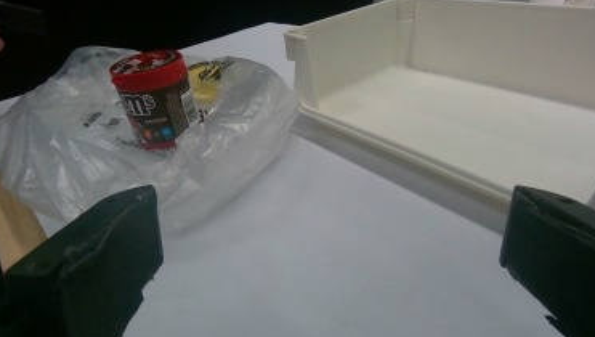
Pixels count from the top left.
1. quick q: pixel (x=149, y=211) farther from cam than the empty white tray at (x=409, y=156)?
no
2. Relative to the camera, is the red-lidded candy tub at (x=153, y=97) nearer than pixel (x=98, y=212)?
no
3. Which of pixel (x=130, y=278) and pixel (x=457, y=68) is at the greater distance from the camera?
pixel (x=457, y=68)
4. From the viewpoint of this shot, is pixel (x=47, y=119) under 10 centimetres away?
no
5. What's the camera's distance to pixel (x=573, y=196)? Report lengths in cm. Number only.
22.0
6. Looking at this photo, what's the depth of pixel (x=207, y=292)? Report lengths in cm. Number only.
19.4
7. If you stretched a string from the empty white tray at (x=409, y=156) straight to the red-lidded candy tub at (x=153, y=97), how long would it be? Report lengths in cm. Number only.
21.7
